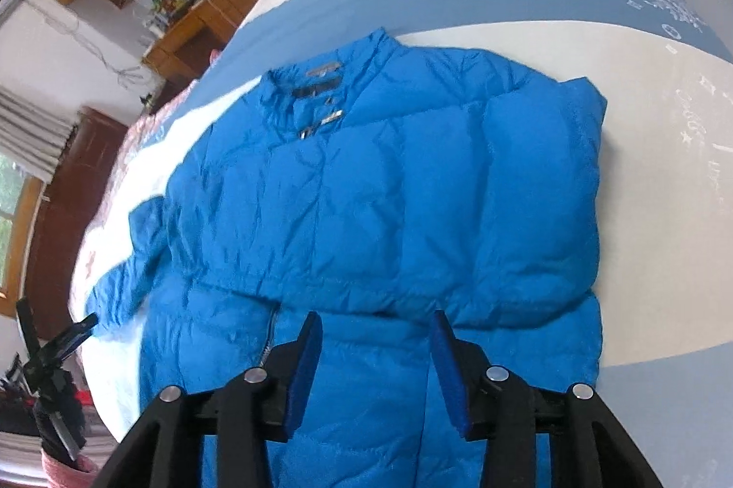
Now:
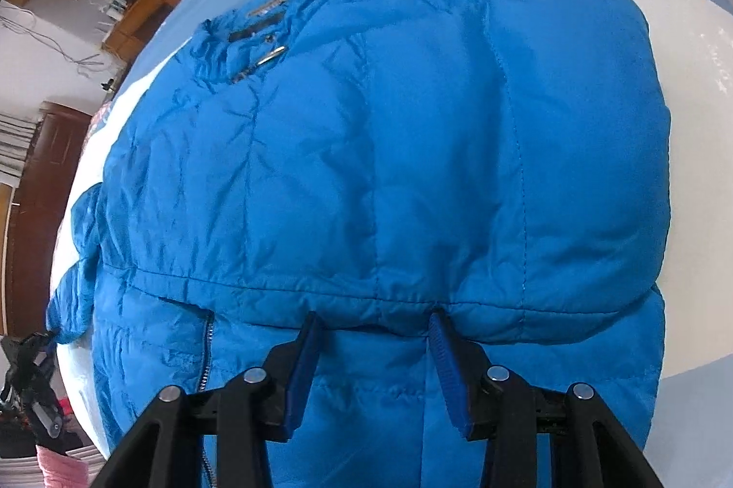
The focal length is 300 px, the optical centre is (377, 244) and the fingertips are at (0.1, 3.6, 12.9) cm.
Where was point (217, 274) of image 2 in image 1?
[288, 276]
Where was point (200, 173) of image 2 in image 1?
[276, 205]
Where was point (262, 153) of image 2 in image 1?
[328, 197]
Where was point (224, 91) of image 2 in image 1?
[294, 142]
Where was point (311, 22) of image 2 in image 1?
[363, 94]
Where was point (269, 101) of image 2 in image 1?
[333, 158]
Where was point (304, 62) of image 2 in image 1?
[359, 133]
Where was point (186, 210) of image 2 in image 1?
[263, 230]
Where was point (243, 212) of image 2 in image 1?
[312, 236]
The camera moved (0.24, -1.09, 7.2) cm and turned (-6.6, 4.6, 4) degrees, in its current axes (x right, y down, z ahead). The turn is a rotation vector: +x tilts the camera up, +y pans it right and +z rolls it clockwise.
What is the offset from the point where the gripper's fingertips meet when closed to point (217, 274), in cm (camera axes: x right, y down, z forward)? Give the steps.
Match in image 1: (288, 276)
Lens distortion: too large to triangulate
Estimated depth ~ 14.0 cm
Right of the camera ~ -8.3 cm
Down from the camera ~ 1.6 cm
Offset = (right, down, depth) - fingertips = (-8.3, 1.6, 14.0) - (0.1, 3.6, 12.9) = (-8.4, -2.0, 1.1) cm
Between the fingers? no
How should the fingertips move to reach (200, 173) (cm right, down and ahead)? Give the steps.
Match in image 1: (276, 205)
Lens distortion: too large to triangulate
Estimated depth ~ 15.6 cm
Right of the camera ~ -10.8 cm
Down from the camera ~ -4.3 cm
Offset = (right, down, depth) - fingertips = (-10.8, -4.3, 15.6) - (0.1, 3.6, 12.9) = (-10.9, -7.9, 2.7) cm
Between the fingers? no
